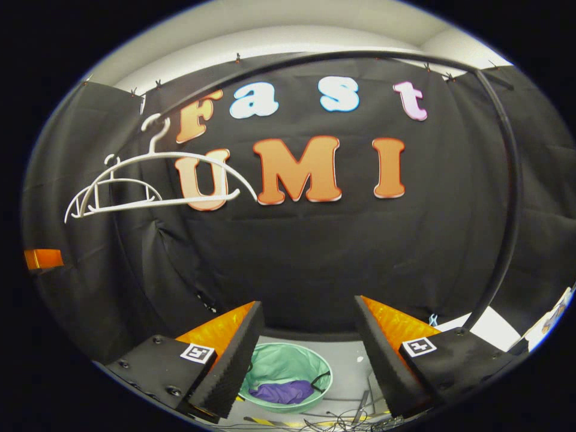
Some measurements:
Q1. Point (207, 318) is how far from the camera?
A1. 43.8 in

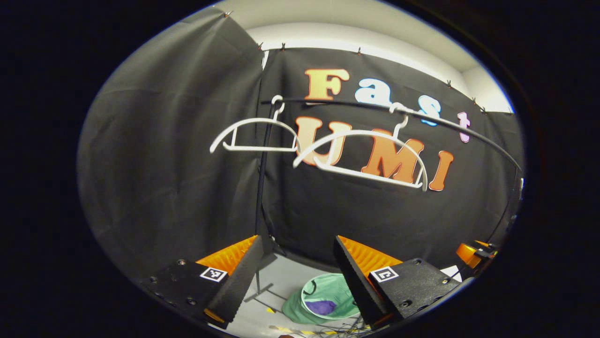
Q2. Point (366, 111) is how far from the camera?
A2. 27.1 in

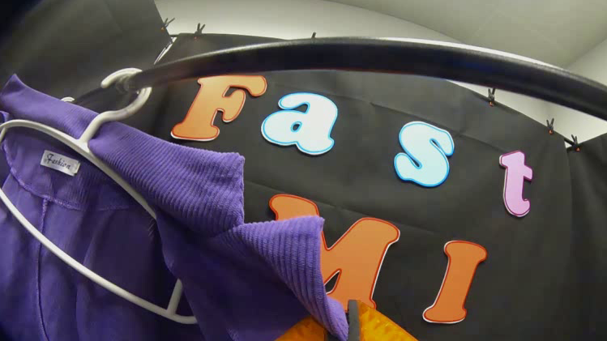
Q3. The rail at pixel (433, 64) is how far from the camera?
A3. 3.6 in

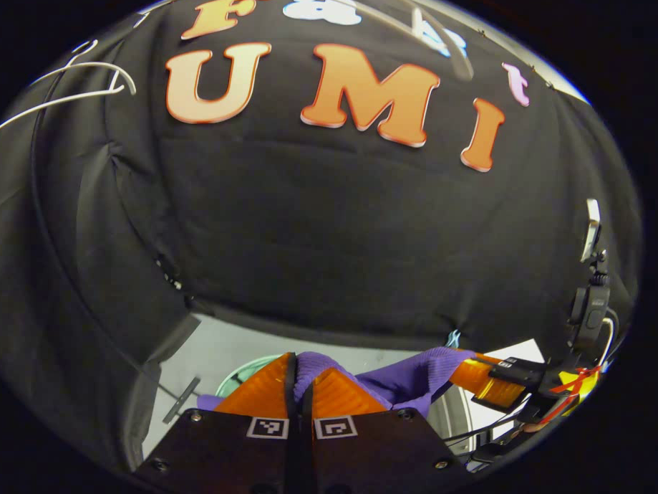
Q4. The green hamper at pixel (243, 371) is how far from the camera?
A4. 15.7 in

